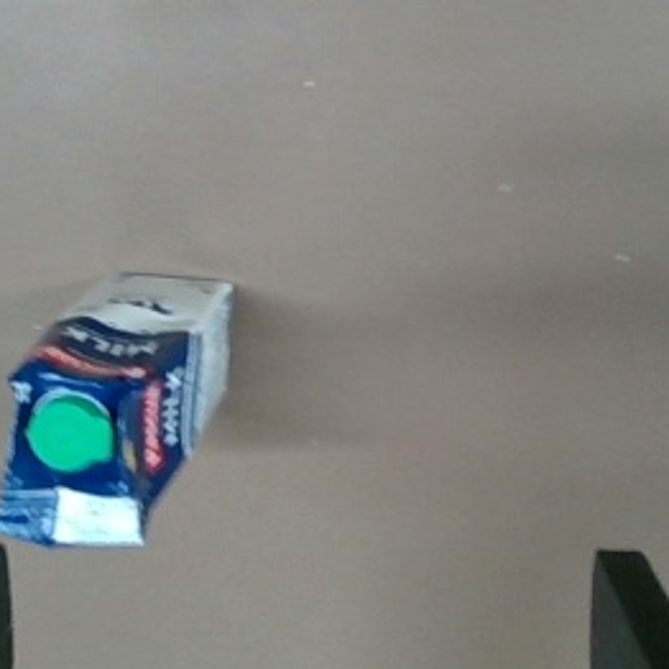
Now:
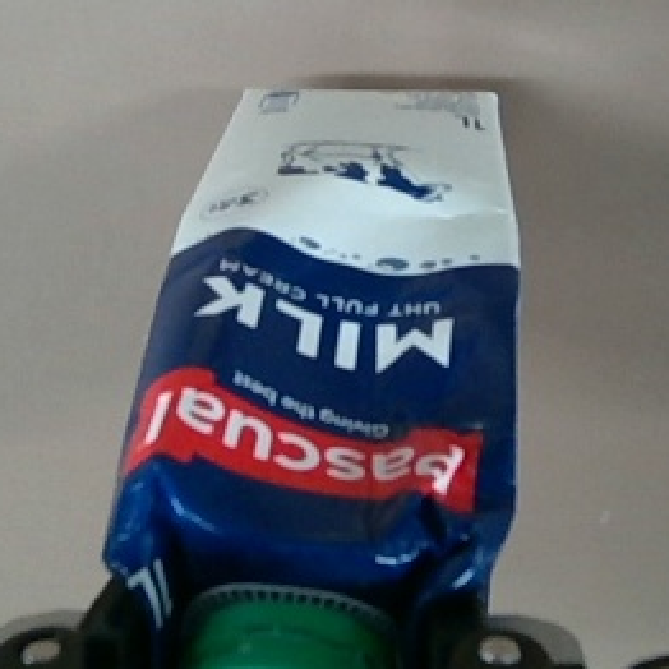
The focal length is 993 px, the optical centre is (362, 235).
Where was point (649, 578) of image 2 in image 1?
[342, 478]
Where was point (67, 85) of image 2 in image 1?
[2, 168]
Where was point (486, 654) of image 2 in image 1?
on the gripper
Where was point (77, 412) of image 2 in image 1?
out of view
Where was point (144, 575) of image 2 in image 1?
on the gripper
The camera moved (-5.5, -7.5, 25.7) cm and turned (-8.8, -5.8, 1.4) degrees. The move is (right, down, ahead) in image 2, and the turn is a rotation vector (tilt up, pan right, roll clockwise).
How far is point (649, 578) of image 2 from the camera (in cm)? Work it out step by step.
Same point in image 1: (342, 478)
Lens distortion: small
Corrected for the turn = (342, 478) rotated by (8.8, 5.8, -1.4) degrees = (446, 321)
Shift in y = 321 - 578 = -257 px
Pixels from centre = 321 - 235 = 86 px
Depth = (focal length * move down - pixels from centre * move ahead) / shift = (993 * (-7.5) - 86 * 25.7) / (-257) = (-7447.5 - 2210.2) / (-257) = -9657.7 / (-257) = 37.6 cm
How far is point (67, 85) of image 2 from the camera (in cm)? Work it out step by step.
Same point in image 1: (2, 168)
Lens distortion: small
Corrected for the turn = (2, 168) rotated by (8.8, 5.8, -1.4) degrees = (103, 24)
Shift in y = 24 - 85 = -61 px
Pixels from centre = 24 - 235 = -211 px
Depth = (focal length * move down - pixels from centre * move ahead) / shift = (993 * (-7.5) - (-211) * 25.7) / (-61) = (-7447.5 - (-5422.7)) / (-61) = -2024.8 / (-61) = 33.2 cm
